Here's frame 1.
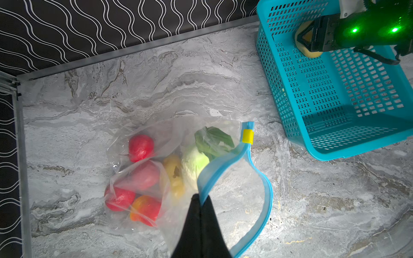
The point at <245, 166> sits 35.8cm from the camera.
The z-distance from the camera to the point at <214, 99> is 39.0cm.
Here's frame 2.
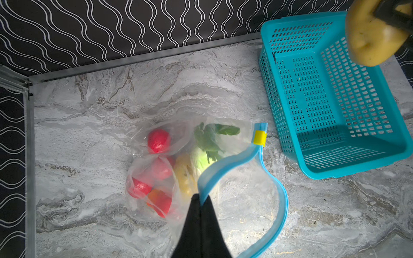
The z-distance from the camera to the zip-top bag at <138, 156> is 37.3cm.
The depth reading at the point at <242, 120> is 40.8cm.
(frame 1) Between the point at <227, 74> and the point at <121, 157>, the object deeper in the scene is the point at <227, 74>.
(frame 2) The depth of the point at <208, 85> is 42.4cm.
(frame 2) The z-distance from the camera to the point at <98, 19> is 33.5cm.
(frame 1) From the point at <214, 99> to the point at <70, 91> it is 37.7cm.
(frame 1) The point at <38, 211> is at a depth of 32.1cm.
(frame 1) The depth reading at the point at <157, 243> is 31.8cm.
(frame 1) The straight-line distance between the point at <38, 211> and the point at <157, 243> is 27.2cm.
